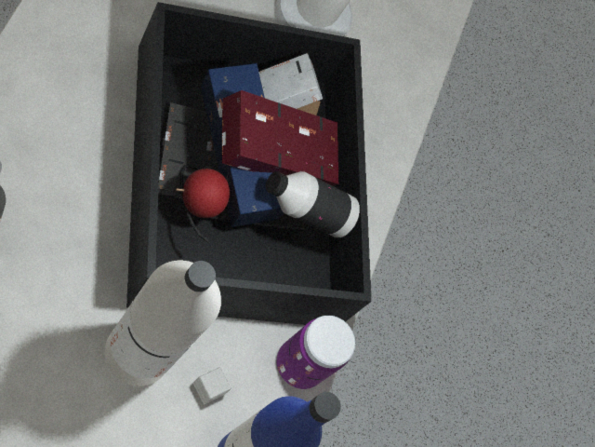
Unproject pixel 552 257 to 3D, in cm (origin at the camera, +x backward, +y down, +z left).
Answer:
(-258.9, 7.8, -58.9)

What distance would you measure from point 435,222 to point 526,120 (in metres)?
0.402

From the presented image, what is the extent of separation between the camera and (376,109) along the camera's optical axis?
68.54 inches

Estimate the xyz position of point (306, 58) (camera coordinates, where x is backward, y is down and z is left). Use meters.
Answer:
(-1.588, -0.234, -0.013)

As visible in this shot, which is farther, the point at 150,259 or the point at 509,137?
the point at 509,137

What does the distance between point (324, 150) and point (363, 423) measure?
885 mm

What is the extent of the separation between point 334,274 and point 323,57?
12.72 inches

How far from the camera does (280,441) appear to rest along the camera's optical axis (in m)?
1.266

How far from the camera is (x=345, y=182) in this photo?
1.587 metres

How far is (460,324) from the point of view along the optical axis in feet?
7.992

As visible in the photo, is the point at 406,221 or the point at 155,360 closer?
the point at 155,360

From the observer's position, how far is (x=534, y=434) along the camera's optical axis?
239.7 cm

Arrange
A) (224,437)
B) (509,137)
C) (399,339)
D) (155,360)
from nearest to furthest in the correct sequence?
(155,360) < (224,437) < (399,339) < (509,137)

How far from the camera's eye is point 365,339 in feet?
7.686

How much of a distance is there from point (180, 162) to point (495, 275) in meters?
1.145

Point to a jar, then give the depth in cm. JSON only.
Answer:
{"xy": [315, 352], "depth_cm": 142.0}

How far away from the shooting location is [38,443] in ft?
4.515

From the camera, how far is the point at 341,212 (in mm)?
1478
